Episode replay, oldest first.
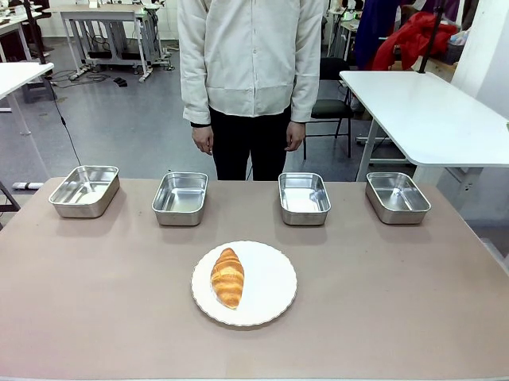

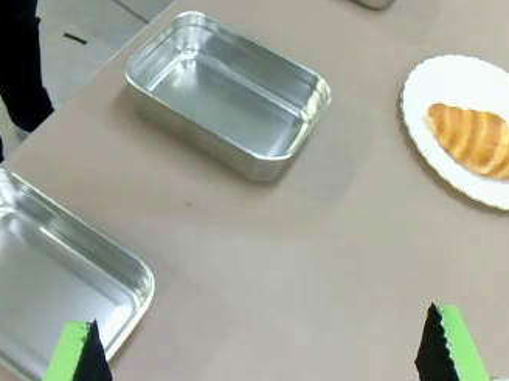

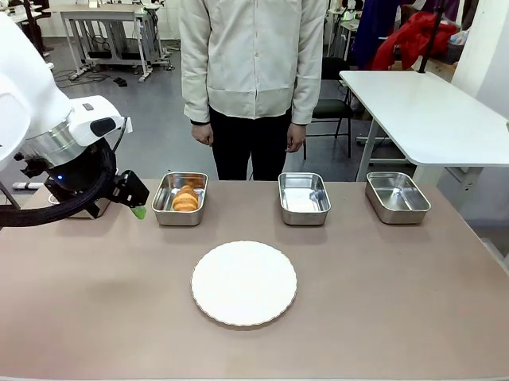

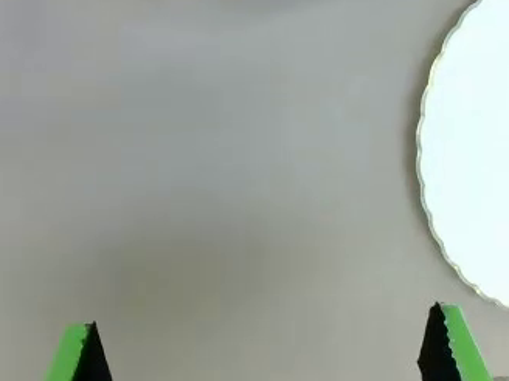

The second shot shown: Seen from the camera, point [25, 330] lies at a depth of 42.8 centimeters.
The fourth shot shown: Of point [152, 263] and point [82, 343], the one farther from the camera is point [152, 263].
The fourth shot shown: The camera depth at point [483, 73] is 31.3 centimeters.
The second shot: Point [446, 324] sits 12.7 centimeters from the camera.
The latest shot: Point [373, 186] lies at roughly 32.8 centimeters from the camera.
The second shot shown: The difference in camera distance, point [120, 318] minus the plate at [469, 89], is -21.8 centimeters.
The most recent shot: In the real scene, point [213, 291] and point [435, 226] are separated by 13.6 centimeters, point to point.
